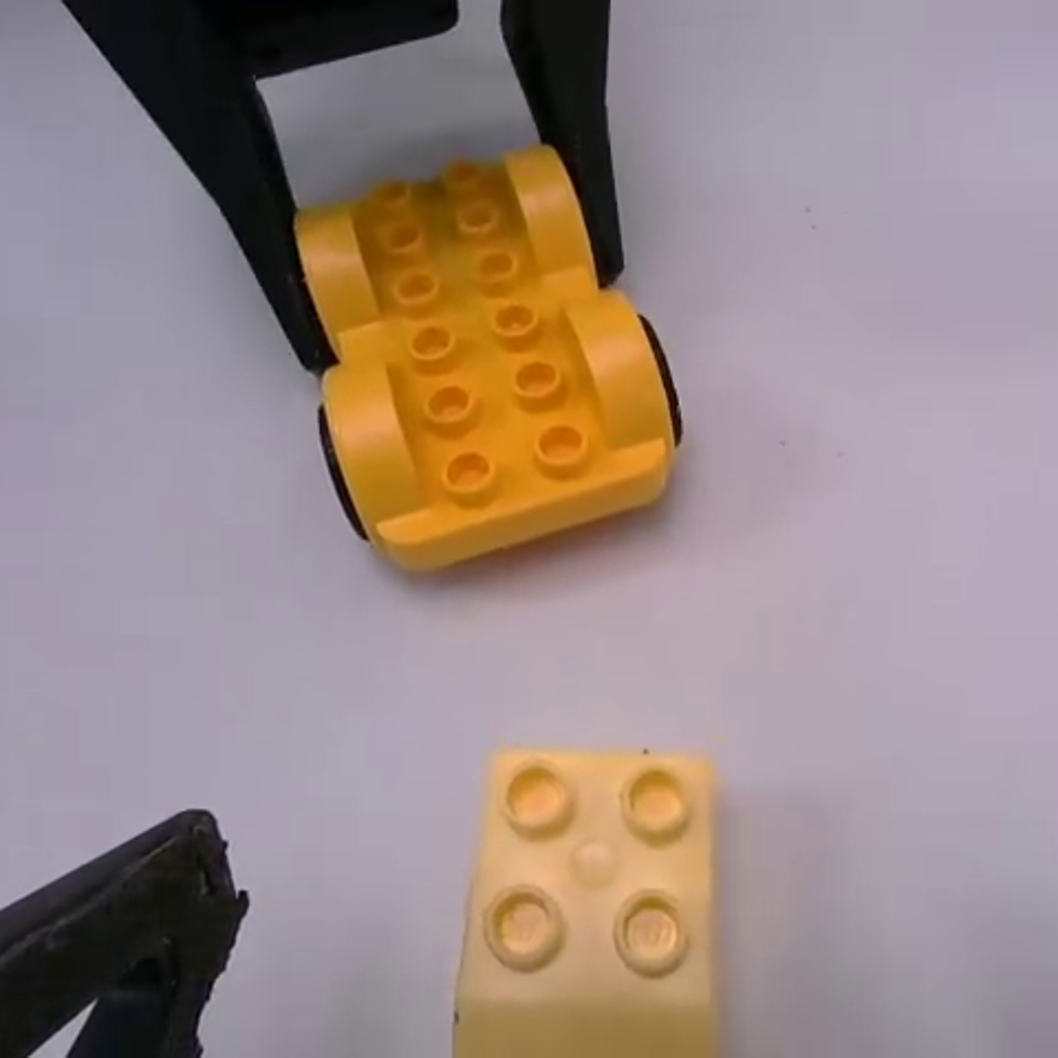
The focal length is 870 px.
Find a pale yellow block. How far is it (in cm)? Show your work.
Pixel: (591, 924)
Endpoints: (472, 902), (715, 902)
Span in pixels = 715 - 472 = 243 px
Actual span ≈ 3.1 cm
Depth = focal length · actual span / span in pixels = 870 · 3.1 / 243 = 11.1 cm
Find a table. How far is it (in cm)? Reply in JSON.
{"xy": [929, 532], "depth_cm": 16.6}
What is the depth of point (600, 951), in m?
0.11
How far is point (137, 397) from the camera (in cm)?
18.9
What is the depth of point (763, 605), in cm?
15.8
